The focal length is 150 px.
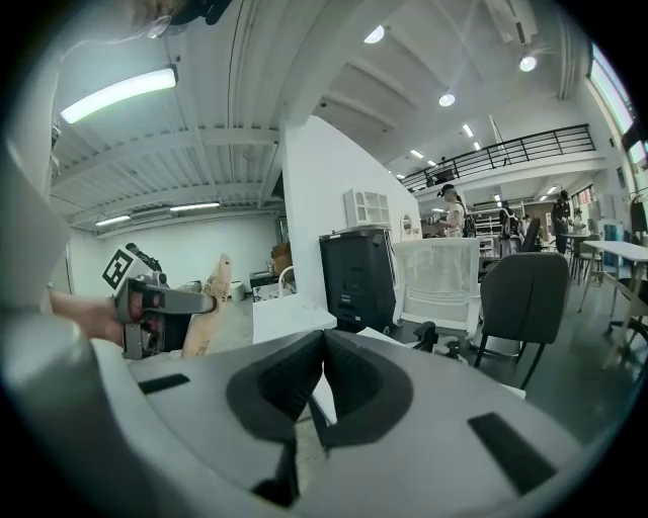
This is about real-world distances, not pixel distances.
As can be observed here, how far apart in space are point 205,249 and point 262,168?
2.896 m

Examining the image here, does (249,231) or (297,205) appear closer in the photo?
(297,205)

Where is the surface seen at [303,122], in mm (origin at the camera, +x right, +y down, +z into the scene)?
(-225, -1462, 1334)

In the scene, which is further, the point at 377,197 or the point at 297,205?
the point at 377,197

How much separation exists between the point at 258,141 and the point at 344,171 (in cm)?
162.7

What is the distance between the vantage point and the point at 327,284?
1.511m

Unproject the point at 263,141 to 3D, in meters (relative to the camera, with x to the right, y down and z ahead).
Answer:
(-0.769, -1.490, 1.602)

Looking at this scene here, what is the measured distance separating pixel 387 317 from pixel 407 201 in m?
3.466

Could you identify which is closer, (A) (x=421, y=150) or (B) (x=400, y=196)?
(B) (x=400, y=196)

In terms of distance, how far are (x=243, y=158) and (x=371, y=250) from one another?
2.505 m

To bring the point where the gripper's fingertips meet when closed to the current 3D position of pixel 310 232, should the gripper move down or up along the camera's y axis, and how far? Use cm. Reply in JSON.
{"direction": "up", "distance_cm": 29.9}

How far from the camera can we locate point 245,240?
4.208 m

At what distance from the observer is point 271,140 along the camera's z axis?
5.377 feet

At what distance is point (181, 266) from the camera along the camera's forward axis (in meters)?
3.387

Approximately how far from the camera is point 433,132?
3691 mm

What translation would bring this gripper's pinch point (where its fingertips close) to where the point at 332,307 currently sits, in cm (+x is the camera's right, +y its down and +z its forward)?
(9.3, 44.3, 138.4)

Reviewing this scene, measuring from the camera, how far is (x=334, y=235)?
128.8 centimetres

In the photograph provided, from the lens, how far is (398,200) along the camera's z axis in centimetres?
333.1

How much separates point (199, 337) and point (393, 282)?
1458 mm

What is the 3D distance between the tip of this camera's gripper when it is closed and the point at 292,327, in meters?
0.802

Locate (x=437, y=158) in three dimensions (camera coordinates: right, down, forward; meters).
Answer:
(4.222, -3.691, 4.301)

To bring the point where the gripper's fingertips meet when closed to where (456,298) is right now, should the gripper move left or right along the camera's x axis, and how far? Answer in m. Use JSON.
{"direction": "right", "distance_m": 0.706}

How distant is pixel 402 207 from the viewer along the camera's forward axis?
339.9cm

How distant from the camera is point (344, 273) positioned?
1.339 meters

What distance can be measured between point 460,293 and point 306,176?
1559 mm

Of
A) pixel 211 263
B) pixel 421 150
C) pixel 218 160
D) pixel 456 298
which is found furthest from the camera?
pixel 421 150

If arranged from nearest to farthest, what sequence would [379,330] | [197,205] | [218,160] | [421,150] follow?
[379,330] < [218,160] < [197,205] < [421,150]
